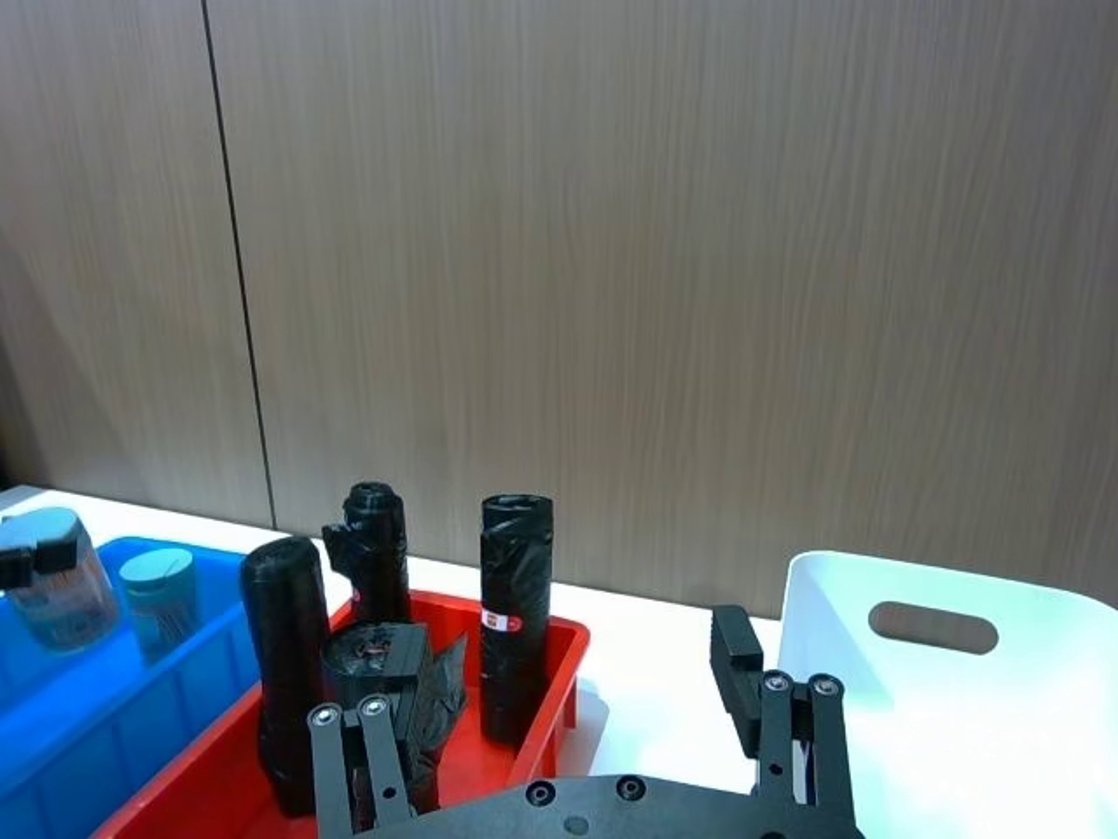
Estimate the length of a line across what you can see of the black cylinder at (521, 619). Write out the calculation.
Actual size ≈ 4.0 cm
Endpoints: (483, 618), (546, 621)
Apparent size = √((546 - 483)² + (621 - 618)²) = 63 px
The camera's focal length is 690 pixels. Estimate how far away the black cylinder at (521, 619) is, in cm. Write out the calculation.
Distance from the camera = focal length · actual size / apparent size = 690 · 4.0 / 63 = 43.8 cm
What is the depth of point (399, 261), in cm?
60.7
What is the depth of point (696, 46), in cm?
48.4
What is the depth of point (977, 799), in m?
0.419
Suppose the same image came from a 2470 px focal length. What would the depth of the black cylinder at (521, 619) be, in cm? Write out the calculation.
Distance from the camera = focal length · actual size / apparent size = 2470 · 4.0 / 63 = 156.8 cm
